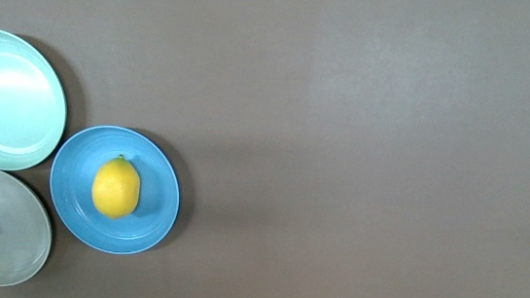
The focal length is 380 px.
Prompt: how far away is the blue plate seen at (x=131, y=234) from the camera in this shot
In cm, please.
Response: 58.8 cm

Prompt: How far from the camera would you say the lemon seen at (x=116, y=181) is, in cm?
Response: 51.9 cm

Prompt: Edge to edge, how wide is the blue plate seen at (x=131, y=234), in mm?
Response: 194 mm

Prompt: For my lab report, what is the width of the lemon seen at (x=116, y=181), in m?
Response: 0.068 m

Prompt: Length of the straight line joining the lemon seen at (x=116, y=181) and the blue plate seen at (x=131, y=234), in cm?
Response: 10.6 cm

